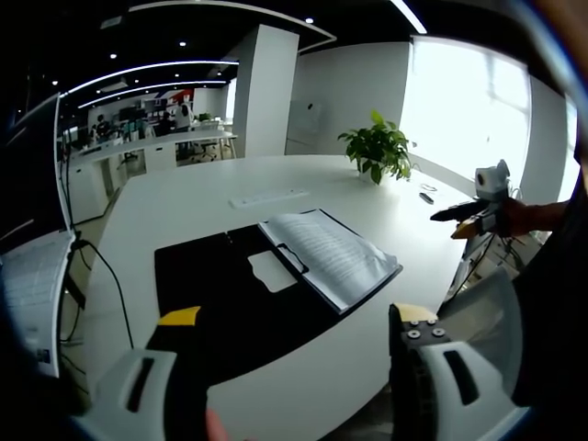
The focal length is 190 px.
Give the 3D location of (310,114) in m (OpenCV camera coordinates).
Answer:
(0.238, -1.890, 3.091)

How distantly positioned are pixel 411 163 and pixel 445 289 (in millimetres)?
2241

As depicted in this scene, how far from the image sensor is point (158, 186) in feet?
2.18

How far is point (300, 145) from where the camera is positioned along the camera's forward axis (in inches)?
142.60

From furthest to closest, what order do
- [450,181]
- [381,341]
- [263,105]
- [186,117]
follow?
[186,117] > [263,105] > [450,181] > [381,341]

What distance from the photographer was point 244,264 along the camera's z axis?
1.215 ft

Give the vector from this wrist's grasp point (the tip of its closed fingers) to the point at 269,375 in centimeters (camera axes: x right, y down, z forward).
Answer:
(-3.9, 14.4, 7.7)

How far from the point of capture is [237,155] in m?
2.98

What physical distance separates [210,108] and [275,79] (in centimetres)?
485.9

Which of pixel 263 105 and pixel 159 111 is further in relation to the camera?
pixel 159 111

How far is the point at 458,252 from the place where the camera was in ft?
1.57

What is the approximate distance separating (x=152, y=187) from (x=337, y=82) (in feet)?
10.46

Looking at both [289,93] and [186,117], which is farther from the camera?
[186,117]

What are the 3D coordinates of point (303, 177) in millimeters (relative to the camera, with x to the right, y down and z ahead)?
(32, -198, 885)

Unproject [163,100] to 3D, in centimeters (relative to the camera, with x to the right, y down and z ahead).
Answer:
(-326.1, -292.5, 320.3)

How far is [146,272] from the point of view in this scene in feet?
0.98

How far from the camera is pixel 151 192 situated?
0.60m

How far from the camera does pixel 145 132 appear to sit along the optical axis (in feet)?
7.06

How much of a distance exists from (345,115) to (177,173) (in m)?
2.72

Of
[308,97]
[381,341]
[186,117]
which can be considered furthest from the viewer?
[186,117]

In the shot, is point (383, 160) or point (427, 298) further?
point (383, 160)

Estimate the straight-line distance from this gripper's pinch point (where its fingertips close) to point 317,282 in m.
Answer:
0.24

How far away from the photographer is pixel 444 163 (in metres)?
1.80

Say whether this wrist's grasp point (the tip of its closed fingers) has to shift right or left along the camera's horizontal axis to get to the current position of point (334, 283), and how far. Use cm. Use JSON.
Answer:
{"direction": "right", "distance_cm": 6.7}

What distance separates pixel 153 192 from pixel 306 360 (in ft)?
2.50

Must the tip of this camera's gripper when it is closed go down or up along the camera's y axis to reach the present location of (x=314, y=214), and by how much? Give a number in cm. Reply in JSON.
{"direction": "up", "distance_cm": 7.6}

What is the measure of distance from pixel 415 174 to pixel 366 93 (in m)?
1.68
